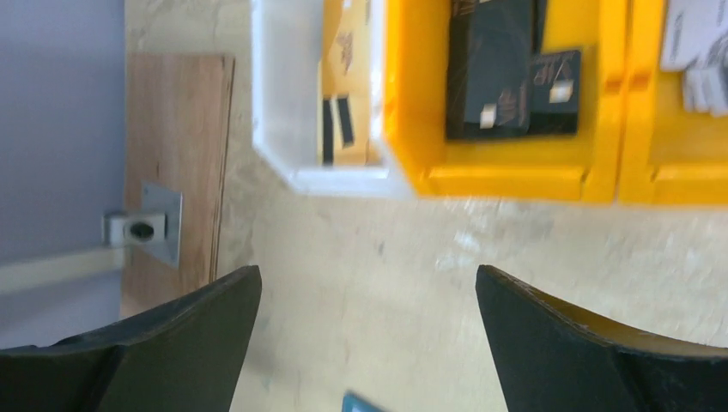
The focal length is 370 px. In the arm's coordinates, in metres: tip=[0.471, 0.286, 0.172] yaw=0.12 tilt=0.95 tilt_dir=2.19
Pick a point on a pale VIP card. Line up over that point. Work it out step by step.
Pale VIP card: at (696, 23)
Spot straight below the gripper: (484, 244)
Offset right in the picture ≈ 0.117 m
Offset up in the picture ≈ 0.123 m
Picture right, in the arm's axes = (cos(yaw), sin(yaw)) = (cos(0.12), sin(0.12)) = (0.993, 0.120)
Picture up, in the arm's axes = (-sin(yaw), cos(yaw)) = (-0.120, 0.993)
Move = offset right × picture right + offset up × picture up = 0.117 × (0.993, 0.120) + 0.123 × (-0.120, 0.993) = (0.101, 0.136) m
Goal = tip + move = (0.471, 0.286) + (0.101, 0.136) = (0.572, 0.422) m
Distance to move = √(0.101² + 0.136²) = 0.169 m
Lined up to begin with (within 0.02 m)? 0.169 ≥ 0.02, so no
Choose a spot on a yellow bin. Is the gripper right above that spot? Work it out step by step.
Yellow bin: at (560, 167)
Spot straight below the gripper: (484, 244)
Offset right in the picture ≈ 0.056 m
Offset up in the picture ≈ 0.050 m
Picture right, in the arm's axes = (cos(yaw), sin(yaw)) = (cos(0.12), sin(0.12)) = (0.993, 0.120)
Picture up, in the arm's axes = (-sin(yaw), cos(yaw)) = (-0.120, 0.993)
Move = offset right × picture right + offset up × picture up = 0.056 × (0.993, 0.120) + 0.050 × (-0.120, 0.993) = (0.050, 0.056) m
Goal = tip + move = (0.471, 0.286) + (0.050, 0.056) = (0.521, 0.342) m
Distance to move = √(0.050² + 0.056²) = 0.075 m
Lined up (within 0.02 m)? 0.075 ≥ 0.02, so no
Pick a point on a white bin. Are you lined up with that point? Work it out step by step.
White bin: at (287, 19)
Spot straight below the gripper: (484, 244)
Offset right in the picture ≈ -0.135 m
Offset up in the picture ≈ 0.175 m
Picture right, in the arm's axes = (cos(yaw), sin(yaw)) = (cos(0.12), sin(0.12)) = (0.993, 0.120)
Picture up, in the arm's axes = (-sin(yaw), cos(yaw)) = (-0.120, 0.993)
Move = offset right × picture right + offset up × picture up = -0.135 × (0.993, 0.120) + 0.175 × (-0.120, 0.993) = (-0.155, 0.158) m
Goal = tip + move = (0.471, 0.286) + (-0.155, 0.158) = (0.316, 0.444) m
Distance to move = √((-0.155)² + 0.158²) = 0.221 m
Lined up (within 0.02 m)? 0.221 ≥ 0.02, so no
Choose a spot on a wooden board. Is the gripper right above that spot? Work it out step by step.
Wooden board: at (178, 83)
Spot straight below the gripper: (484, 244)
Offset right in the picture ≈ -0.373 m
Offset up in the picture ≈ 0.180 m
Picture right, in the arm's axes = (cos(yaw), sin(yaw)) = (cos(0.12), sin(0.12)) = (0.993, 0.120)
Picture up, in the arm's axes = (-sin(yaw), cos(yaw)) = (-0.120, 0.993)
Move = offset right × picture right + offset up × picture up = -0.373 × (0.993, 0.120) + 0.180 × (-0.120, 0.993) = (-0.392, 0.134) m
Goal = tip + move = (0.471, 0.286) + (-0.392, 0.134) = (0.079, 0.420) m
Distance to move = √((-0.392)² + 0.134²) = 0.414 m
Lined up (within 0.02 m)? 0.414 ≥ 0.02, so no
